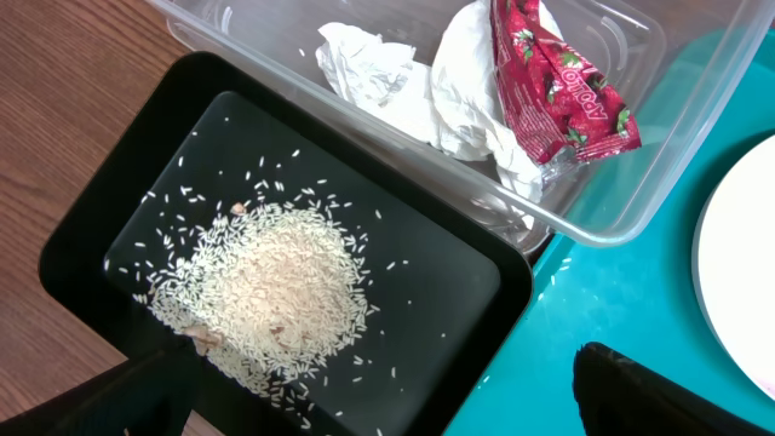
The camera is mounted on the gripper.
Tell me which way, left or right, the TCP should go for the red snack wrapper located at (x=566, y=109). Right.
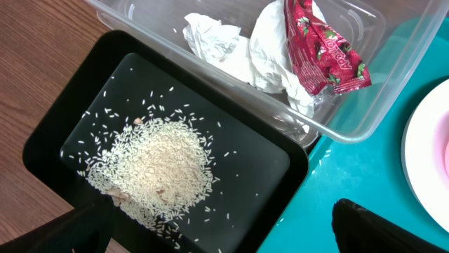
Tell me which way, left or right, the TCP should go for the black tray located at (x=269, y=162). Right.
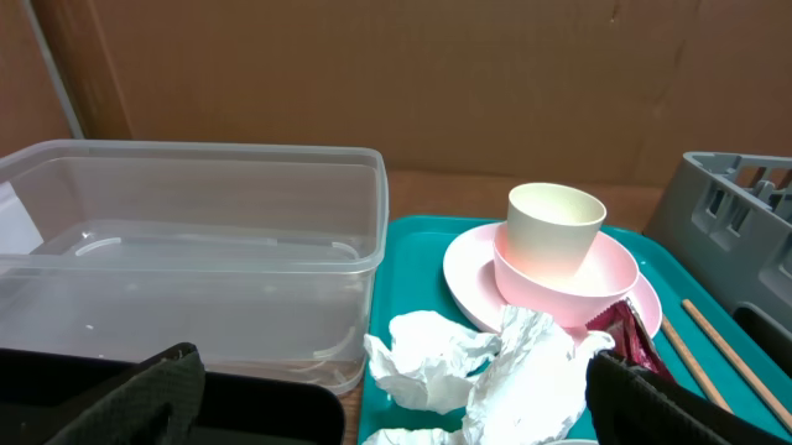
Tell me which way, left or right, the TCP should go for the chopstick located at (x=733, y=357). Right.
